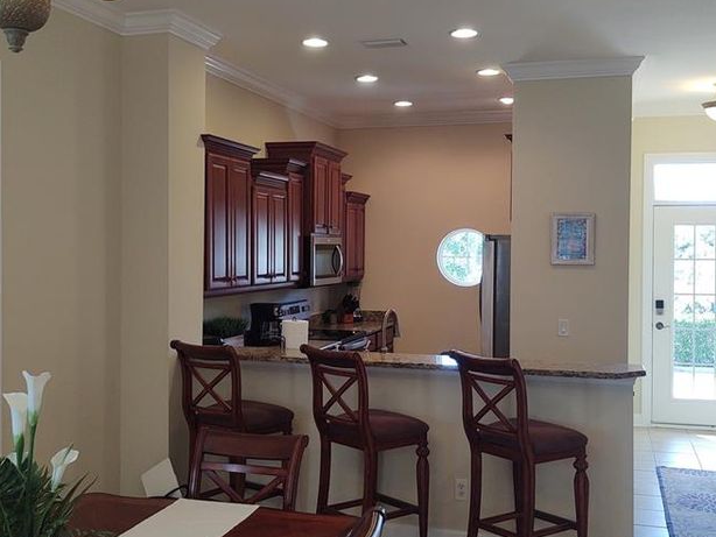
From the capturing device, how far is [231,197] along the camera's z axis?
5130 mm

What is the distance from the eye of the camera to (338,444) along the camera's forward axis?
4.07 metres

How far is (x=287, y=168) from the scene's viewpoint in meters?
6.06

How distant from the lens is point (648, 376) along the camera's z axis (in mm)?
7450

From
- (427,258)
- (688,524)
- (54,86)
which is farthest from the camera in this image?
(427,258)

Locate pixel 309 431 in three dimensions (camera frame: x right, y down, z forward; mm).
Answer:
(-269, 905, 4439)

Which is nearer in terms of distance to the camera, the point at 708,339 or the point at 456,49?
the point at 456,49

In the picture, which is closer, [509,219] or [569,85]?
[569,85]

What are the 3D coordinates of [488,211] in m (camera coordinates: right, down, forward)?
(1.23, -0.54, 7.59)

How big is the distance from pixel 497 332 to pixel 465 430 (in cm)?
222

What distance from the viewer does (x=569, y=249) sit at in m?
5.35

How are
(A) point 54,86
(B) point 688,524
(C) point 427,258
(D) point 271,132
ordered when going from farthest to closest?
(C) point 427,258
(D) point 271,132
(B) point 688,524
(A) point 54,86

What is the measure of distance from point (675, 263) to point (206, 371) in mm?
4902

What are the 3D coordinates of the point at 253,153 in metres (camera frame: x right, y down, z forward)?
(-0.70, -0.77, 5.34)

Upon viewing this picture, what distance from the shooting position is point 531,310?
17.9 ft

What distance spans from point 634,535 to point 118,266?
3.19 metres

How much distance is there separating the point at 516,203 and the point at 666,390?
10.5 feet

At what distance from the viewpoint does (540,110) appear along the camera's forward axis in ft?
17.7

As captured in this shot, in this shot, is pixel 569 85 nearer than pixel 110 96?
No

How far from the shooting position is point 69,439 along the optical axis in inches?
157

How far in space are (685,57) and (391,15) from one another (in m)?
2.17

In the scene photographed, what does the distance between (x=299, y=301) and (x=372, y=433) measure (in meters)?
3.03

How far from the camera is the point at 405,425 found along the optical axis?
3.95 meters
